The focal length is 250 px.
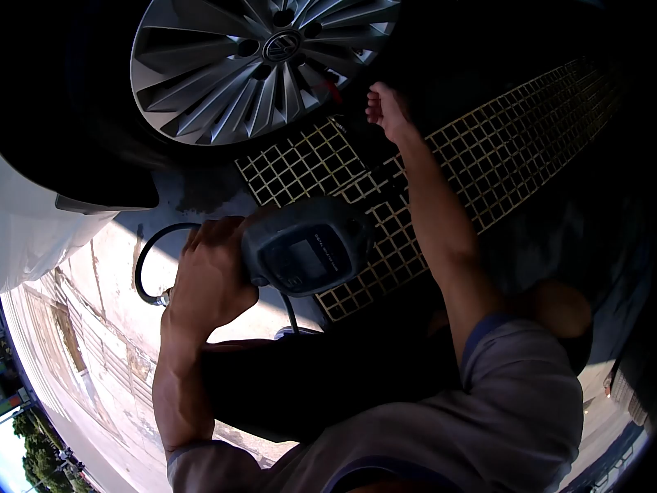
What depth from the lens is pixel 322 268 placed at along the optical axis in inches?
9.44

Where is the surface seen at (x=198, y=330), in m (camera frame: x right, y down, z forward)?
(-0.126, 0.082, 0.213)

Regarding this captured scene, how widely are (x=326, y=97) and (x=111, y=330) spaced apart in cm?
147.6

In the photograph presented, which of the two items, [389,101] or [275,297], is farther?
[275,297]

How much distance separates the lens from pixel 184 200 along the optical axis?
0.656 meters

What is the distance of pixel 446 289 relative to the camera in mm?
297

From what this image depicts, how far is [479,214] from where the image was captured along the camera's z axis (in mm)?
545

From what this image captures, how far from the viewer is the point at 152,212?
2.272ft

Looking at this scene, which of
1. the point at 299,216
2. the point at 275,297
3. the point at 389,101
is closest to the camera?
the point at 299,216

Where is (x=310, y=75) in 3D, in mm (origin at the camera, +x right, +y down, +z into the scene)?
(-27, -311, 381)

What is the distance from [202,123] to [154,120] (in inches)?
3.59

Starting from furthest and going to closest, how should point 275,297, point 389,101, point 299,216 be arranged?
point 275,297 > point 389,101 > point 299,216

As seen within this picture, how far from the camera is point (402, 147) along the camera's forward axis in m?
0.401

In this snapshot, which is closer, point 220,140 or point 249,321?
point 220,140

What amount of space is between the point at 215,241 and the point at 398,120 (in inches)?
14.22

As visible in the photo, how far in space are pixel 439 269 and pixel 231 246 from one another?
26.2 cm

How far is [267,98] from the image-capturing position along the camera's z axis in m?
0.375

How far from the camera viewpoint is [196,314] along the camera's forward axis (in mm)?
211

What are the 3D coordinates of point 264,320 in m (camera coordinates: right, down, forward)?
(-0.181, 0.209, 0.680)

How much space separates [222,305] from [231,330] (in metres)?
0.529

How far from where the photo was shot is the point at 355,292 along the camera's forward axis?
0.616 m

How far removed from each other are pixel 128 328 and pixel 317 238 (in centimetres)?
124.4
